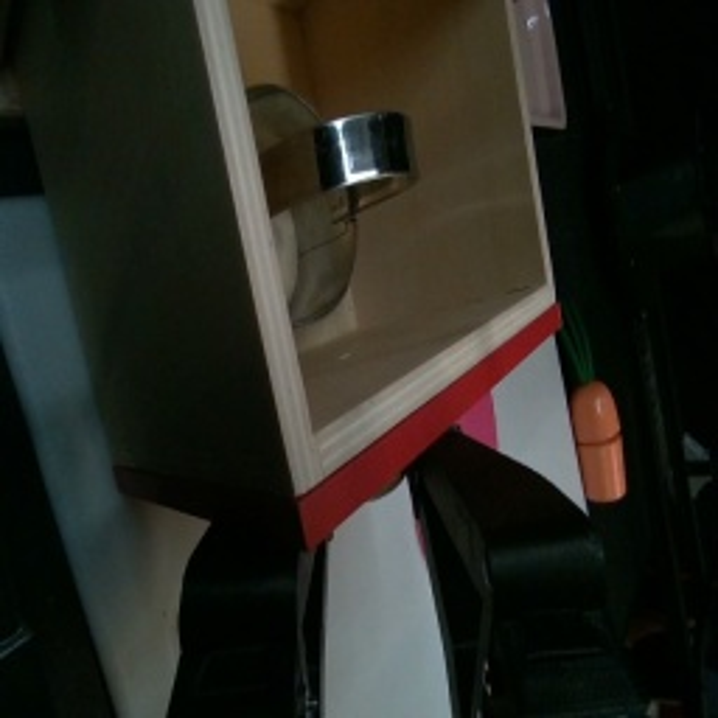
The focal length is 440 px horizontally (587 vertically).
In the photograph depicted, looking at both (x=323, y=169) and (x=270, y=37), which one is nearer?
(x=323, y=169)

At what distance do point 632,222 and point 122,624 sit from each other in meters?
0.52

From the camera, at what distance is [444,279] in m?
0.16

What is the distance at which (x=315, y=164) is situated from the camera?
0.12 meters

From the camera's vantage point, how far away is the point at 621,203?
45.7cm

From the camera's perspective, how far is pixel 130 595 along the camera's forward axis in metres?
0.13

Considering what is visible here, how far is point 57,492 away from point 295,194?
89mm

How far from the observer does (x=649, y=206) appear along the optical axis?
44.5 centimetres

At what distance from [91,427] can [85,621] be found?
1.59 inches

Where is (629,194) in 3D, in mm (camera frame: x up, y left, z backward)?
(128, -282, -451)

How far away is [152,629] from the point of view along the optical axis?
0.430 feet

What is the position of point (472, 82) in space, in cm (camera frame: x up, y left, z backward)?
(6.8, -3.7, -14.3)

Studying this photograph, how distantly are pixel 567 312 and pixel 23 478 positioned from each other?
0.39 m

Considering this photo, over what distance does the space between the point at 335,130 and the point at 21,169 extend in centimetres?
8.5

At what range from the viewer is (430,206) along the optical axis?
15.9cm

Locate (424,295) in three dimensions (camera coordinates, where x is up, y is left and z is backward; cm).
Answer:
(1.8, -2.5, -16.5)

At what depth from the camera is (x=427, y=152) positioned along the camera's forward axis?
0.16 meters

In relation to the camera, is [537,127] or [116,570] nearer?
[116,570]

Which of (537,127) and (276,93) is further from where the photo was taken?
(537,127)

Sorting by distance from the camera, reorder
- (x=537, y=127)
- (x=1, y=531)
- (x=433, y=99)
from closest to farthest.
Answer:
1. (x=1, y=531)
2. (x=433, y=99)
3. (x=537, y=127)

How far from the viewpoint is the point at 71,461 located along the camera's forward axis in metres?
0.12

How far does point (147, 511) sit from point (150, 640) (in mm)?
29

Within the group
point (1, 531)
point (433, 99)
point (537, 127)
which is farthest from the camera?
point (537, 127)
